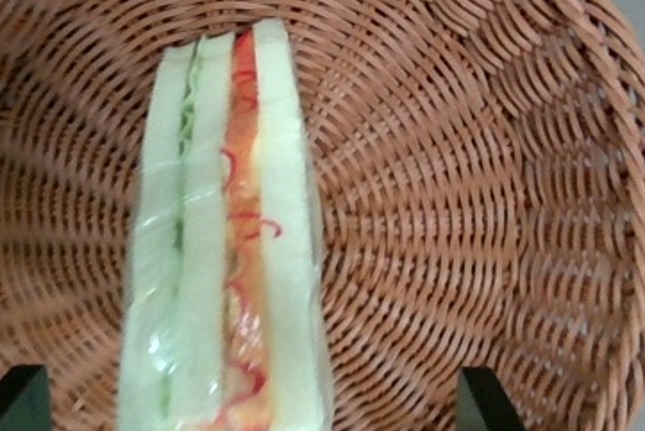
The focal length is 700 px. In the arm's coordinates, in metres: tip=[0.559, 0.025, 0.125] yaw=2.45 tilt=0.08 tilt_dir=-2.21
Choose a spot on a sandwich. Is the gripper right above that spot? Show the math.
Sandwich: pixel (222, 272)
Where the gripper would land: (260, 367)
Gap right in the picture ≈ -0.011 m
Gap up in the picture ≈ 0.019 m
Picture right, in the arm's axes = (cos(yaw), sin(yaw)) = (cos(2.45), sin(2.45)) = (-0.770, 0.638)
Picture up, in the arm's axes = (-sin(yaw), cos(yaw)) = (-0.638, -0.770)
Move = gap right × picture right + gap up × picture up = -0.011 × (-0.770, 0.638) + 0.019 × (-0.638, -0.770) = (-0.004, -0.022) m
Goal = tip + move = (0.559, 0.025) + (-0.004, -0.022) = (0.555, 0.003) m
Distance to move = √((-0.004)² + (-0.022)²) = 0.022 m
Lined up (within 0.02 m)? 0.022 ≥ 0.02, so no
